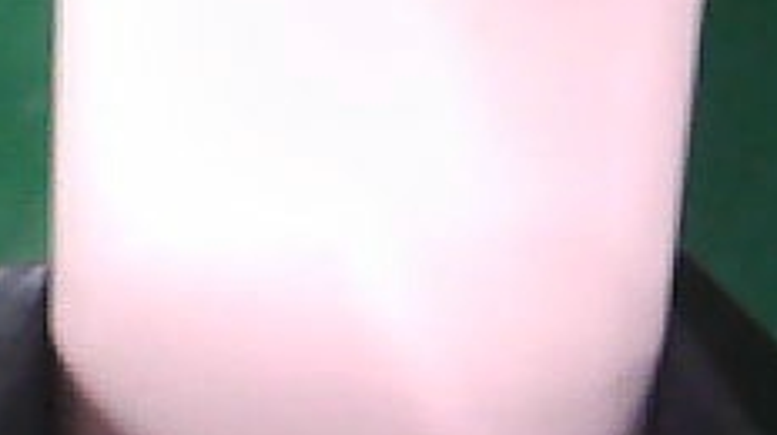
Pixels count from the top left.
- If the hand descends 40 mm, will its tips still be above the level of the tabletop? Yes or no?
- yes
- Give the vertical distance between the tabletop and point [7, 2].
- 0 mm
